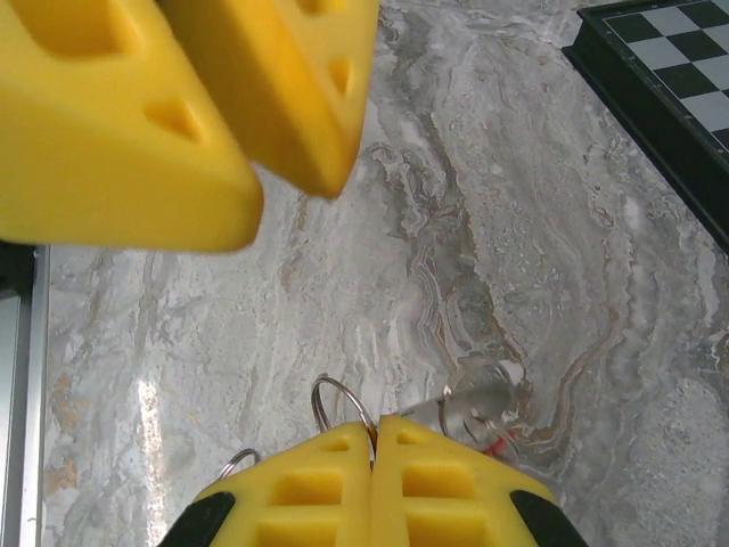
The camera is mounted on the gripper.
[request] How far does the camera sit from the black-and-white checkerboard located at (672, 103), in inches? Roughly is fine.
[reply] 14 inches or so.
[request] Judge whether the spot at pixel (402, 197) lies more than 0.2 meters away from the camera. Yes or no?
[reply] Yes.
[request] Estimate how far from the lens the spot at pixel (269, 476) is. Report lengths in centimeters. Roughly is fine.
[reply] The depth is 7 centimeters.
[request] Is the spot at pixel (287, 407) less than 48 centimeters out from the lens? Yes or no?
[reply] Yes.
